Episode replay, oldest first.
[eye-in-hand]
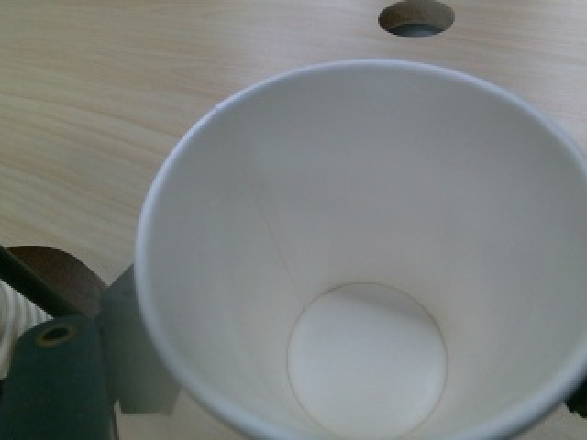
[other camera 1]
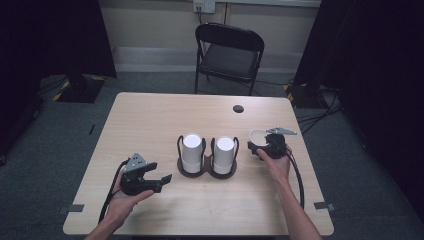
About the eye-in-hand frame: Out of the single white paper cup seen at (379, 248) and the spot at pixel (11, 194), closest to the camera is the single white paper cup seen at (379, 248).
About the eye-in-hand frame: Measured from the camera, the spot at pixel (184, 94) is 24.6 centimeters away.
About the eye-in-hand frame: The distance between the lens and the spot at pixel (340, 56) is 24.6 centimeters.
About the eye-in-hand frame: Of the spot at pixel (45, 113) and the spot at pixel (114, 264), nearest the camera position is the spot at pixel (114, 264).
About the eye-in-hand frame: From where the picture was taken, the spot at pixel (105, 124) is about 24.1 centimeters away.
